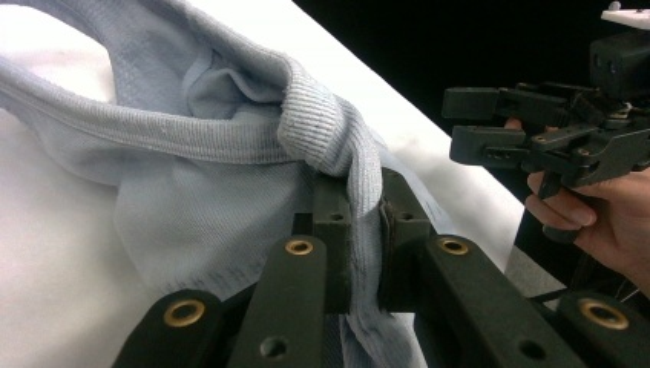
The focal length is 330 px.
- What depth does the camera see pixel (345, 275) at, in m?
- 0.08 m
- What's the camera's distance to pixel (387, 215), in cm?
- 9 cm
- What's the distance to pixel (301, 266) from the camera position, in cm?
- 7 cm
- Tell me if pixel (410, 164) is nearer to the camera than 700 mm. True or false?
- true
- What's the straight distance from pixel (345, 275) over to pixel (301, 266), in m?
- 0.02 m
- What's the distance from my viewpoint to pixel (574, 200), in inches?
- 9 in
